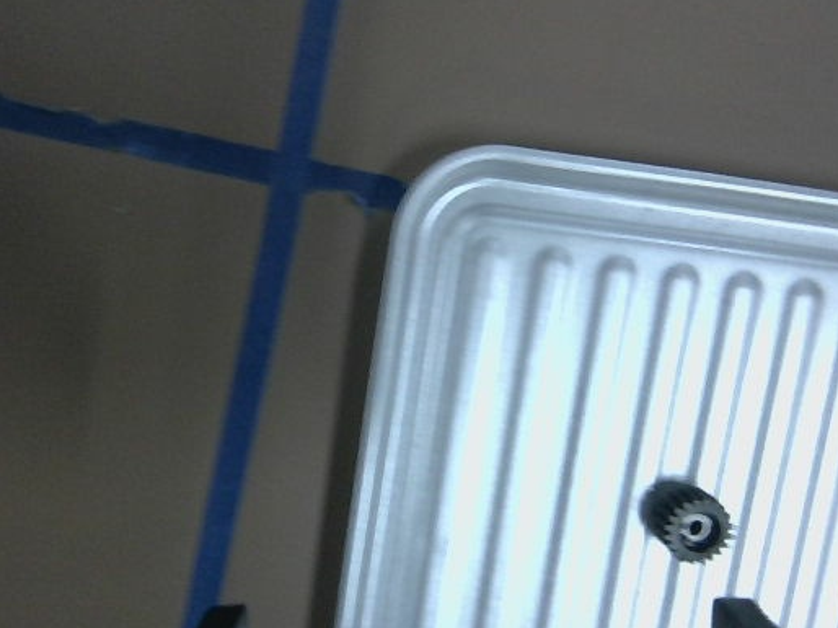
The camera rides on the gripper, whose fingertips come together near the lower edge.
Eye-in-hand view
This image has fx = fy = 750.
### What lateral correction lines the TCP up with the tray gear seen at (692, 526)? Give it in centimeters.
7.1 cm right

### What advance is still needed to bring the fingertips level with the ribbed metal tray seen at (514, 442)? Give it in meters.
0.064 m

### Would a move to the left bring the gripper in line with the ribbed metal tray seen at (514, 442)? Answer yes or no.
no

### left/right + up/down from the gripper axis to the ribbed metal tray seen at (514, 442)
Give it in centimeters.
1.6 cm right / 2.5 cm up

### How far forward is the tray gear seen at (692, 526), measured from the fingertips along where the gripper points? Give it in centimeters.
7.0 cm

